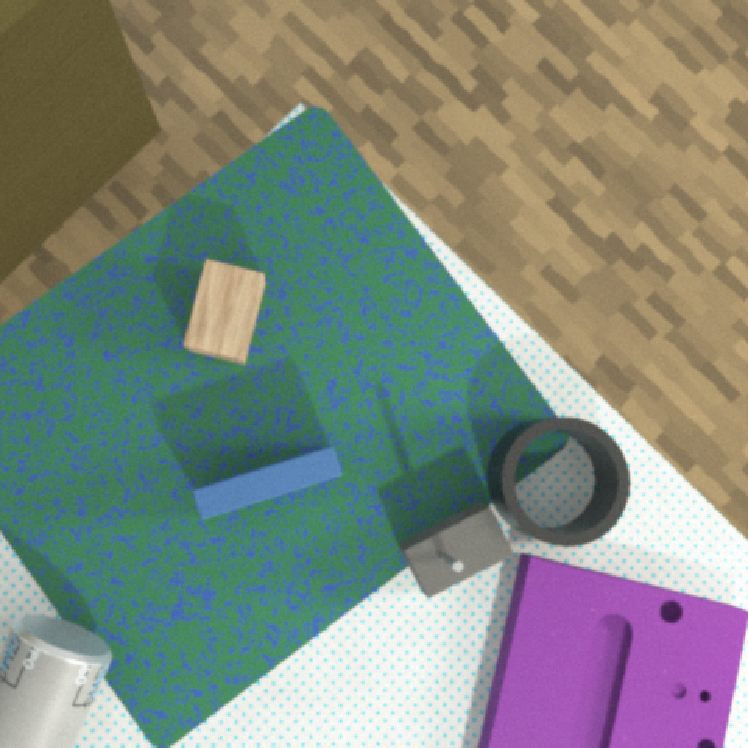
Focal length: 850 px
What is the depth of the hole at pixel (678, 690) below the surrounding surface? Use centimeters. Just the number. 0.3
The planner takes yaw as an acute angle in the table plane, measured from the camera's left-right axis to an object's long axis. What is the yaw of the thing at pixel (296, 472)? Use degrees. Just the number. 18
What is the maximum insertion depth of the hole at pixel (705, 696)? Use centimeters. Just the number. 1.0
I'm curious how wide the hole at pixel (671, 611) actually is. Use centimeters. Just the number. 1.8
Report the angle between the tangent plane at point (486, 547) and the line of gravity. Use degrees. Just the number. 90
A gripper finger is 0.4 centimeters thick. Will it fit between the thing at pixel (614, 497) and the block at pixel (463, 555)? yes
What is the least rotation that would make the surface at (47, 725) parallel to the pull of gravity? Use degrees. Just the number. 61
